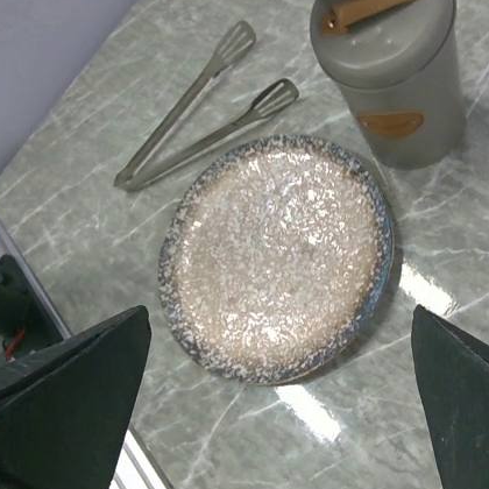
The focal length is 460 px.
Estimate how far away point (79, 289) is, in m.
0.610
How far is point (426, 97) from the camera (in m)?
0.367
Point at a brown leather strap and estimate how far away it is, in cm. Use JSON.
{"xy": [346, 13], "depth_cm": 32.8}
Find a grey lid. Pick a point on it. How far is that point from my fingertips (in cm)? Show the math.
Where the fingertips would meet: pixel (277, 318), depth ≈ 14.9 cm
Grey lid: pixel (390, 45), depth ≈ 32.4 cm
Forward = object depth - fingertip depth = 32.4 - 14.9 = 17.5 cm
Right of the fingertips ≈ 7.4 cm
Down from the fingertips ≈ -17.2 cm
Distance = √(forward² + right² + down²) = √(17.5² + 7.4² + (-17.2)²) = 25.6 cm
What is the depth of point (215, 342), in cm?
49.1
